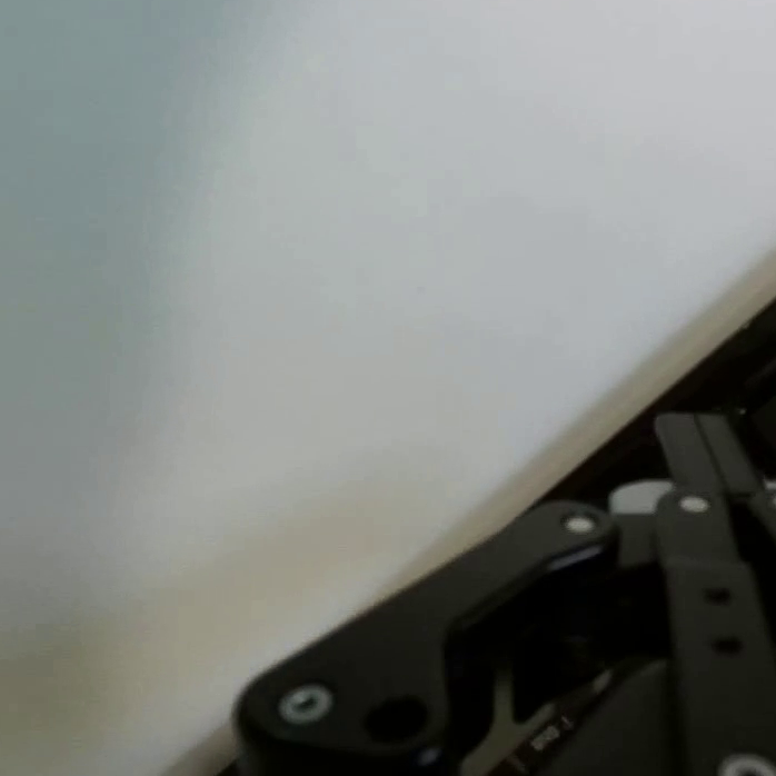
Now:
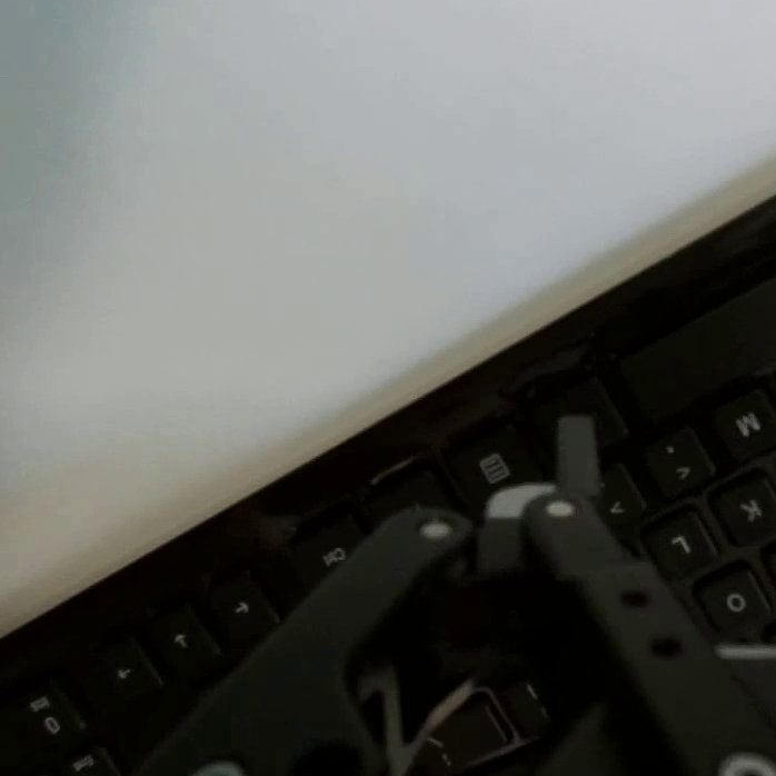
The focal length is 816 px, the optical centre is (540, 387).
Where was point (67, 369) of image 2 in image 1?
[185, 534]
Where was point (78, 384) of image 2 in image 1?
[199, 546]
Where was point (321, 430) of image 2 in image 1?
[452, 544]
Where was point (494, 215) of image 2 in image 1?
[588, 293]
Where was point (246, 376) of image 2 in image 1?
[366, 504]
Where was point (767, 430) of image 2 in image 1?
out of view
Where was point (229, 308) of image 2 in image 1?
[338, 440]
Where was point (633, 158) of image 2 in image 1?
[719, 208]
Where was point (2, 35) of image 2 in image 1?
[70, 218]
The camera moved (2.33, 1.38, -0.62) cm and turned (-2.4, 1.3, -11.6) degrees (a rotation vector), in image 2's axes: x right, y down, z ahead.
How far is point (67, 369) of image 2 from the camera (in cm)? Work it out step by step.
In image 1: (185, 534)
Lens distortion: small
Without the rotation = (185, 534) rotated by (2.4, -1.3, 11.6) degrees = (146, 424)
Parallax in x = 146 - 67 = 79 px
Pixels from centre = 146 - 540 = -394 px
Depth = (focal length · move right - pixels from centre · move ahead) / parallax = (816 · 2.33 - (-394) · (-0.62)) / 79 = (1901.28 - 244.28) / 79 = 1657 / 79 = 21.0 cm
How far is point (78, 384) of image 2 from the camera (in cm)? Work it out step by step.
In image 1: (199, 546)
Lens distortion: small
Without the rotation = (199, 546) rotated by (2.4, -1.3, 11.6) degrees = (157, 439)
Parallax in x = 157 - 78 = 79 px
Pixels from centre = 157 - 540 = -383 px
Depth = (focal length · move right - pixels from centre · move ahead) / parallax = (816 · 2.33 - (-383) · (-0.62)) / 79 = (1901.28 - 237.46) / 79 = 1663.82 / 79 = 21.1 cm
